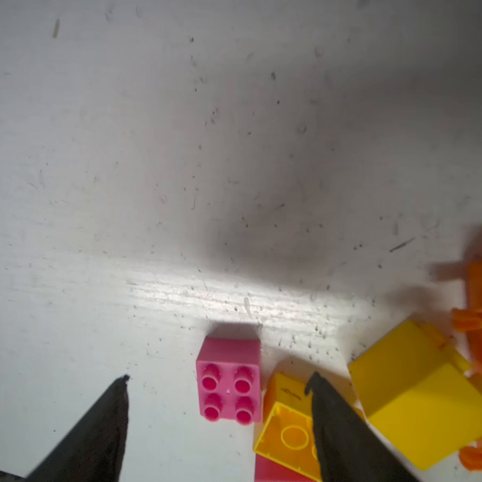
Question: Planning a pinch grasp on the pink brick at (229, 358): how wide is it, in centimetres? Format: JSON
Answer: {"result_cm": 3.0}

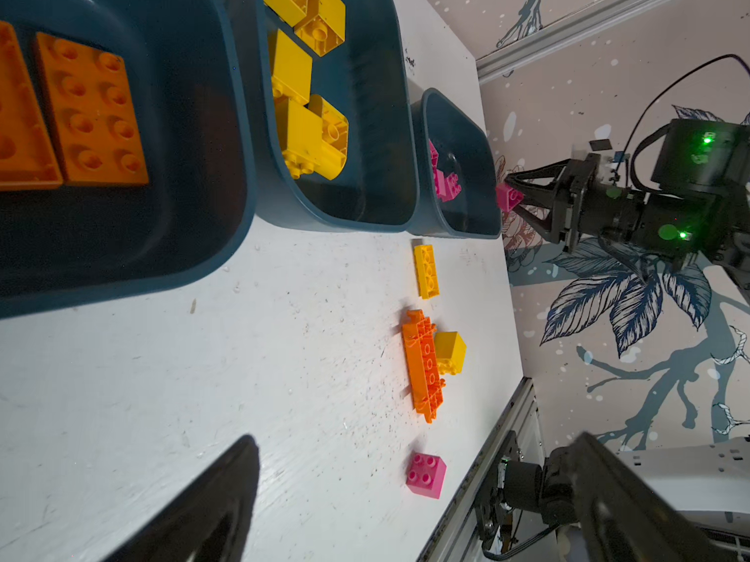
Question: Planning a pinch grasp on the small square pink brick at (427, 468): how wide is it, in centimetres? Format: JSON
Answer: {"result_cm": 3.8}

